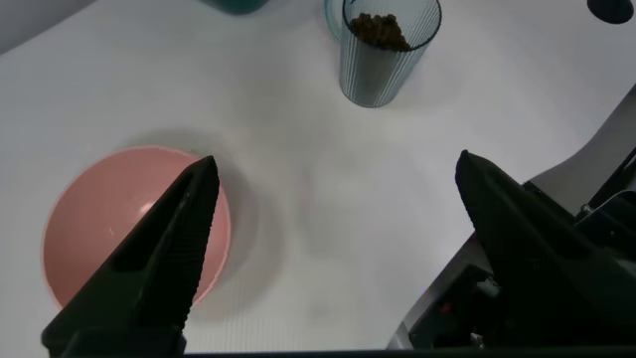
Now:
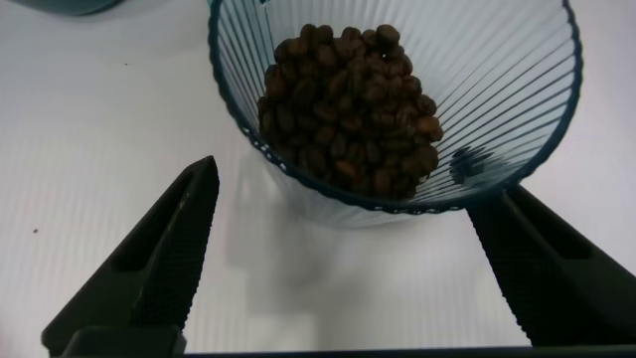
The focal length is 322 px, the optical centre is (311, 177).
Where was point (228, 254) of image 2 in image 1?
[320, 114]
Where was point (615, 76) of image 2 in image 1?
[504, 42]
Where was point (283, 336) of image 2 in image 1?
[345, 147]
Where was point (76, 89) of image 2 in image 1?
[247, 46]
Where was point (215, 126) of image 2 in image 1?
[312, 62]
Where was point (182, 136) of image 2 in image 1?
[297, 66]
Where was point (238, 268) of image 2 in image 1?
[325, 120]
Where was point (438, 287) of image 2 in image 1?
[414, 131]
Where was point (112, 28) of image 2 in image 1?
[261, 19]
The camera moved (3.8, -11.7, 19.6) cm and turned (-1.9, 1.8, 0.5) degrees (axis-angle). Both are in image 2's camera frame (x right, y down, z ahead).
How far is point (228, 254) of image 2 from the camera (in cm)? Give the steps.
Match in image 1: (320, 114)
Lens distortion: small
Corrected for the turn = (320, 114) rotated by (1.9, -1.8, -0.5) degrees = (309, 103)
Disparity in y = 103 - 254 = -151 px
Pixels from centre = 103 - 177 = -74 px
Depth = (focal length * move down - pixels from centre * move ahead) / disparity = (322 * (-11.7) - (-74) * 19.6) / (-151) = (-3767.4 - (-1450.4)) / (-151) = -2317 / (-151) = 15.3 cm
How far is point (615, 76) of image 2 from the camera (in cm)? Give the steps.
Match in image 1: (504, 42)
Lens distortion: small
Corrected for the turn = (504, 42) rotated by (1.9, -1.8, -0.5) degrees = (492, 30)
Disparity in x = 492 - 615 = -123 px
Pixels from centre = 492 - 311 = 181 px
Depth = (focal length * move right - pixels from centre * move ahead) / disparity = (322 * 3.8 - 181 * 19.6) / (-123) = (1223.6 - 3547.6) / (-123) = -2324 / (-123) = 18.9 cm
